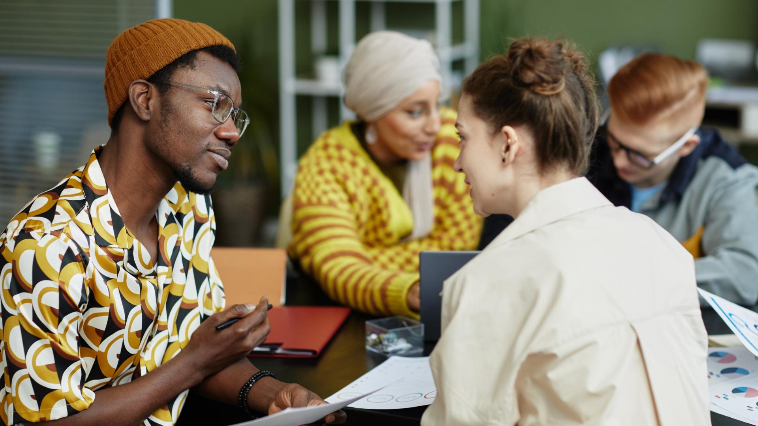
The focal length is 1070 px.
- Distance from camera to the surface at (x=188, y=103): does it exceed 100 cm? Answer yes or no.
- yes
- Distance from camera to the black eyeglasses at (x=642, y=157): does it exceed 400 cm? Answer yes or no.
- no
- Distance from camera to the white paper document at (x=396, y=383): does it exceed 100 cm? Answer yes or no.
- yes
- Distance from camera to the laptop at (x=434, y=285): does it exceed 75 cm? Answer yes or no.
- yes
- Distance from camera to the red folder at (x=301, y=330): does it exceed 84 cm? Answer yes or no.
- yes
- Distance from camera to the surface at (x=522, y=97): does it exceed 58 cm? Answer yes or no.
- yes
